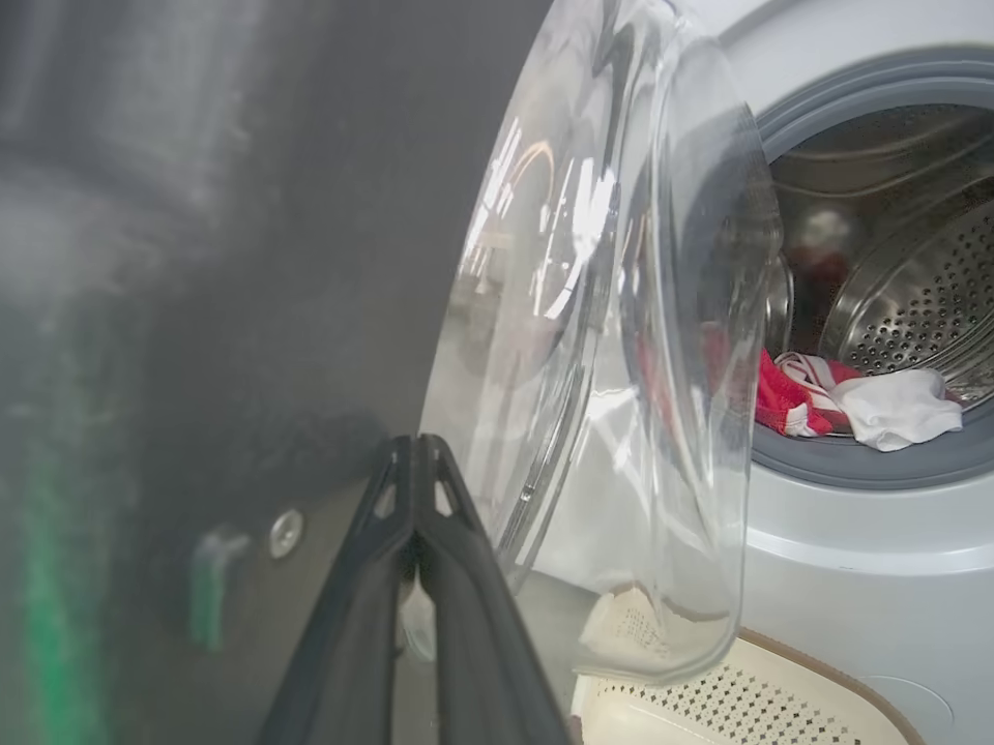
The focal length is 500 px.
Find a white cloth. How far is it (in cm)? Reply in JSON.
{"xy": [894, 405], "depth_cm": 47.0}
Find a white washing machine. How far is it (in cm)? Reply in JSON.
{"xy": [922, 555], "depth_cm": 43.7}
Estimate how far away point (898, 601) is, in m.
0.450
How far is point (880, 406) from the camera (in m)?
0.476
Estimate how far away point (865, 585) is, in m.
0.458
